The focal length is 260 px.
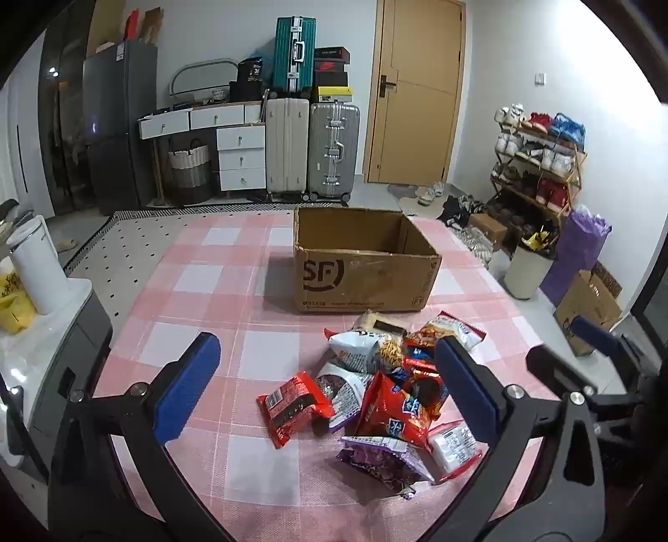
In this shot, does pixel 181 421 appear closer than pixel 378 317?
Yes

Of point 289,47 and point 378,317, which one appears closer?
point 378,317

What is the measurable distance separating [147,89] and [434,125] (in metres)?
2.663

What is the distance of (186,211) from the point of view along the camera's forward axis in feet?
5.714

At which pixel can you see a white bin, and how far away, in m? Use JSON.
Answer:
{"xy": [528, 271], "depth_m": 1.099}

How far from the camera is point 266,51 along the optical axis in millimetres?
1518

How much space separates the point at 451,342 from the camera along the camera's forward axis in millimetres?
96

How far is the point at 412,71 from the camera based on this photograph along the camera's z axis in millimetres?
1821

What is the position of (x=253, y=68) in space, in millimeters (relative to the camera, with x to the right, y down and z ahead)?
(-536, -1458, 1435)

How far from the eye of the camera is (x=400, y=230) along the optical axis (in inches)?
21.66

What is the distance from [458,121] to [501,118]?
0.855 metres

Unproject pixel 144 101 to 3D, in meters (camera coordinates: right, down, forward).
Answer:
(-1.450, -1.323, 1.359)

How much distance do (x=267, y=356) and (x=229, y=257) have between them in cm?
26.5

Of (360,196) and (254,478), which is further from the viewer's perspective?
(360,196)

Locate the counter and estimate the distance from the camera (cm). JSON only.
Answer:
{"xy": [209, 275], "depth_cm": 46.5}

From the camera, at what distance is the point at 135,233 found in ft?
4.708

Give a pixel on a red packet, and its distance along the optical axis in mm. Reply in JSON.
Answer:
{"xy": [292, 407], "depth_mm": 227}

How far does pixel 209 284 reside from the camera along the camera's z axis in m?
0.443

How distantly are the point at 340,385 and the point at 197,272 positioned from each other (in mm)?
367

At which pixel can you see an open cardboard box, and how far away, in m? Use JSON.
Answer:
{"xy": [363, 279], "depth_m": 0.365}

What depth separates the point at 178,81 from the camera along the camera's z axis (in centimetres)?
148.9
